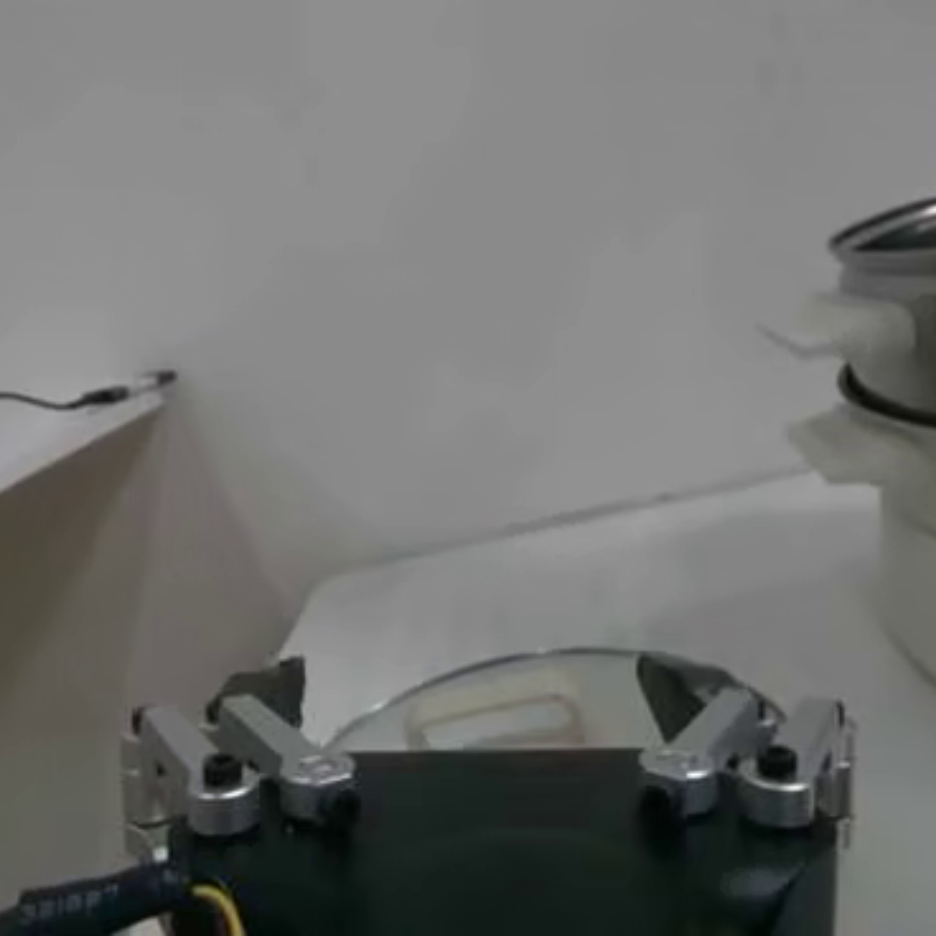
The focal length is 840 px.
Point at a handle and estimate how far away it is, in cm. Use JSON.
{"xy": [855, 329], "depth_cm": 35.7}
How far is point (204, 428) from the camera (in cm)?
78.5
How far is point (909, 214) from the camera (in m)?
0.48
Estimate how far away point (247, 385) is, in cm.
76.9
